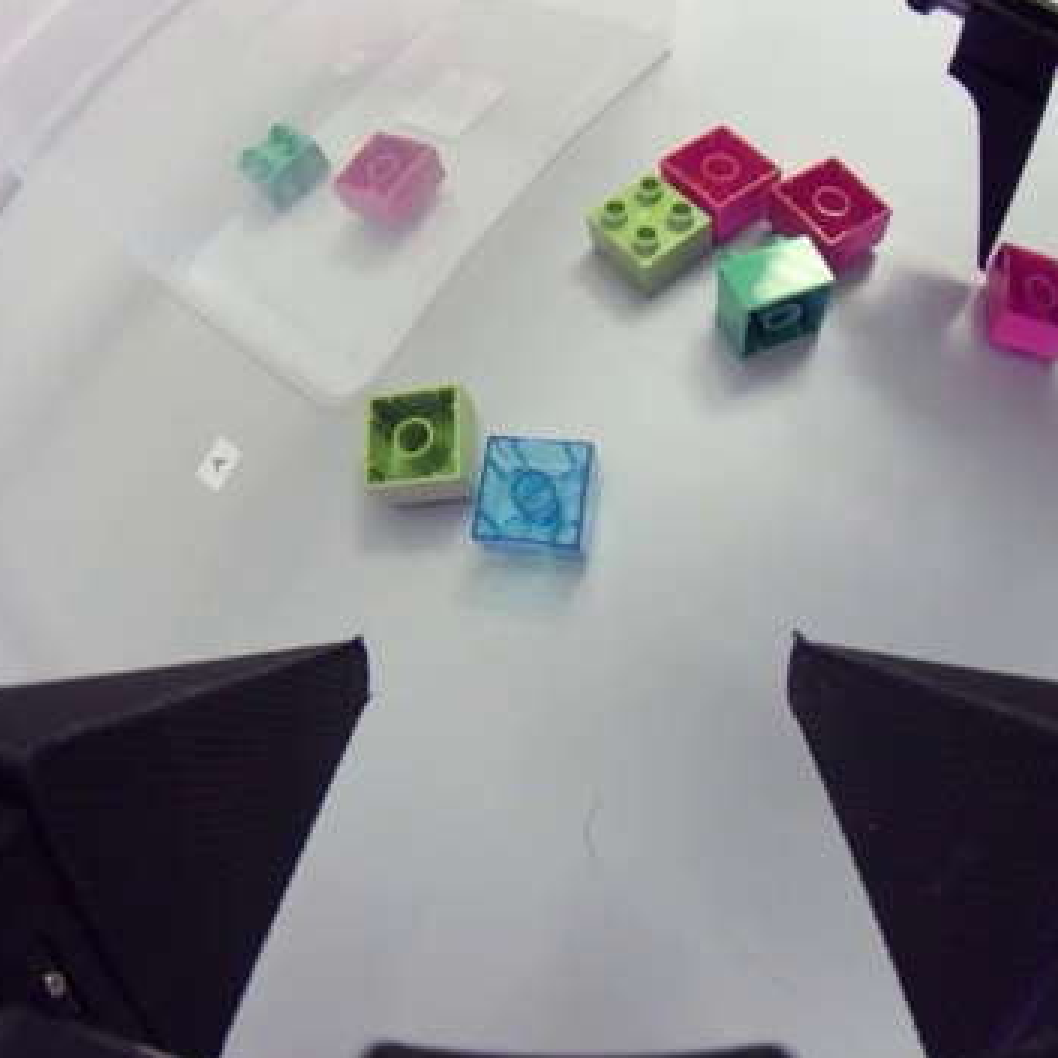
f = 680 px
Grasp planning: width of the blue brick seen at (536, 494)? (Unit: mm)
About 33 mm, judging by the image.
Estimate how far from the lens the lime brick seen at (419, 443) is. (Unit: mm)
About 215 mm.
